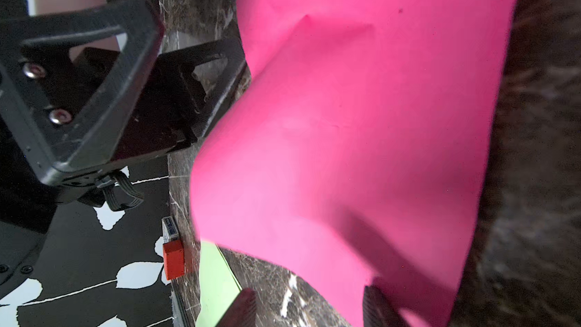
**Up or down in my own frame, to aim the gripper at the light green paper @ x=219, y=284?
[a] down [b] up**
[a]

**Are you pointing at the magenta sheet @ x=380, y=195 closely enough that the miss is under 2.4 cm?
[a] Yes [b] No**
[b]

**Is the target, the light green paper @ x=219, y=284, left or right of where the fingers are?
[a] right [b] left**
[b]

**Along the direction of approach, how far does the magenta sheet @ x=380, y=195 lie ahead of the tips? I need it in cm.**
1.0 cm

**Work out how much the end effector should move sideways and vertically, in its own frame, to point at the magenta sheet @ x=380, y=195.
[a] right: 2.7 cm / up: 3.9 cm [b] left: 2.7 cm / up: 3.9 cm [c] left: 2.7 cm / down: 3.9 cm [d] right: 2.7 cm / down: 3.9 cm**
[a]

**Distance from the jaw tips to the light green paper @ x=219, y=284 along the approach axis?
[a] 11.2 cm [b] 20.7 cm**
[a]

